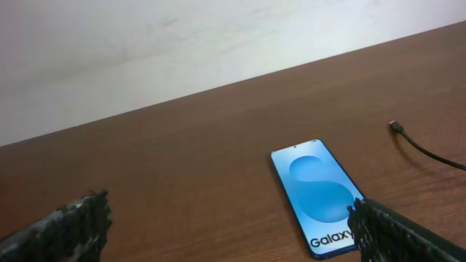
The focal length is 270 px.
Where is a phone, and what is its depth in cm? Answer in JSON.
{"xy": [322, 190], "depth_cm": 30.0}
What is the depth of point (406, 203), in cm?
26.6
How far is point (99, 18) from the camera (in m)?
0.55
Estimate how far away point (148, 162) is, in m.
0.44
